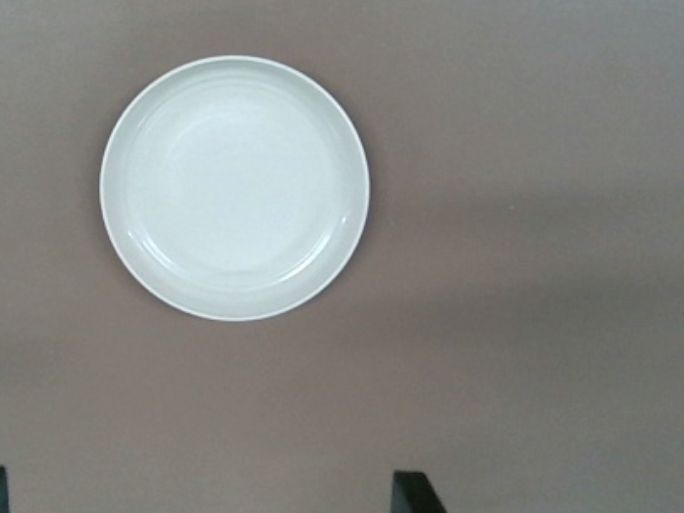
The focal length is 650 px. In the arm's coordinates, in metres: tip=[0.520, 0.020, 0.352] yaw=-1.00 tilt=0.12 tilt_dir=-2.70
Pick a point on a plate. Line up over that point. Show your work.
Plate: pixel (235, 185)
Going straight down, the gripper lands at: (237, 218)
Gap right in the picture ≈ -0.001 m
Gap up in the picture ≈ 0.026 m
Picture right, in the arm's axes = (cos(yaw), sin(yaw)) = (cos(-1.00), sin(-1.00)) = (0.540, -0.841)
Picture up, in the arm's axes = (-sin(yaw), cos(yaw)) = (0.841, 0.540)
Move = gap right * picture right + gap up * picture up = -0.001 * (0.540, -0.841) + 0.026 * (0.841, 0.540) = (0.021, 0.015) m
Goal = tip + move = (0.520, 0.020) + (0.021, 0.015) = (0.541, 0.035) m
Distance to move = sqrt(0.021^2 + 0.015^2) = 0.026 m
Lined up to begin with (within 0.02 m)? 0.026 >= 0.02, so no
